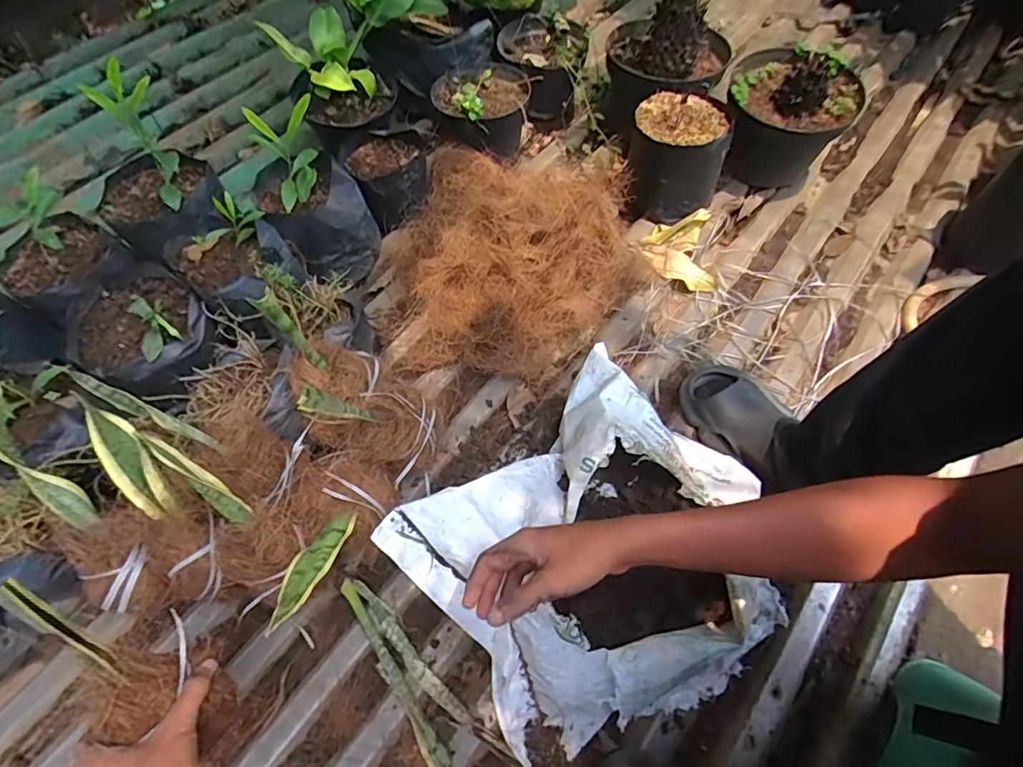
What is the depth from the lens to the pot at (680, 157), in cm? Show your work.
Edges: (670, 90), (670, 224)
Actual size across the line of sight ≈ 22.9 cm
Size in the image = 224 − 90 = 134 px
Focal length ≈ 520 px
Distance from the camera = focal length × actual size ÷ size in the image = 520 × 22.9 ÷ 134 = 88.9 cm
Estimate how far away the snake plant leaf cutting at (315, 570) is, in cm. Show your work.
Edges: (354, 514), (268, 631)
Actual size across the line of sight ≈ 14.4 cm
Size in the image = √((354 − 268)² + (631 − 514)²) = 145 px
Distance from the camera = focal length × actual size ÷ size in the image = 520 × 14.4 ÷ 145 = 51.6 cm
